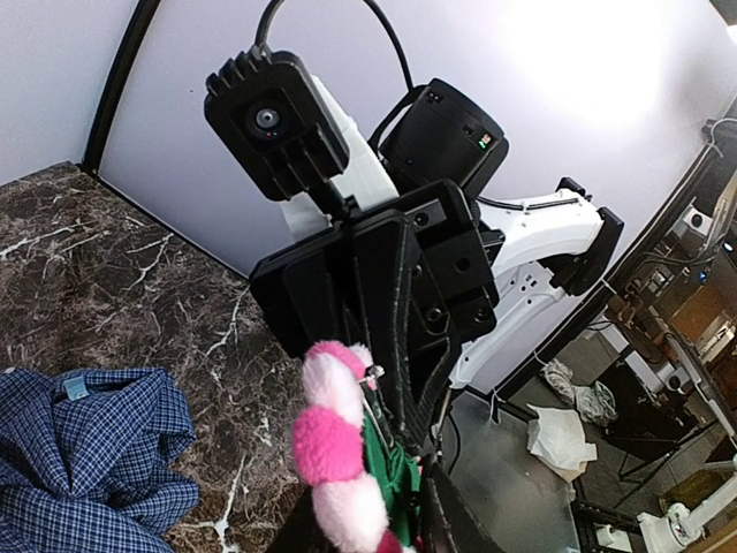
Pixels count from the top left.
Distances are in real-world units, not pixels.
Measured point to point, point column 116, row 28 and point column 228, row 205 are 16 inches apart.
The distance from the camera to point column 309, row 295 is 6 inches.
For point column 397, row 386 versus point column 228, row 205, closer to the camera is point column 397, row 386.
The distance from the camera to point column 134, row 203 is 26 inches.
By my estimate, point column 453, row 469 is 23 inches from the camera.
